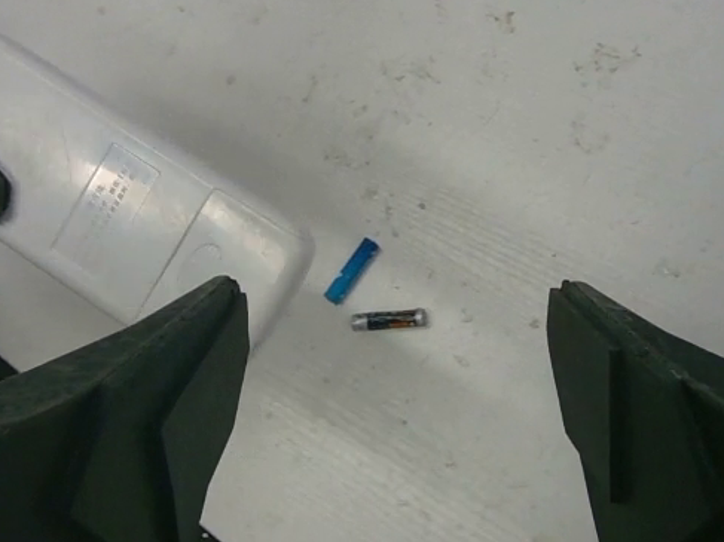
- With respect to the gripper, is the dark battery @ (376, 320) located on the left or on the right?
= left
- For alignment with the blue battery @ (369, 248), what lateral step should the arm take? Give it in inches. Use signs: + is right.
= -0.8
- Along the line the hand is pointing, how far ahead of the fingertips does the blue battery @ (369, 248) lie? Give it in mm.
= 143
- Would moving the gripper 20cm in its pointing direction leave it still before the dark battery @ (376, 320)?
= No
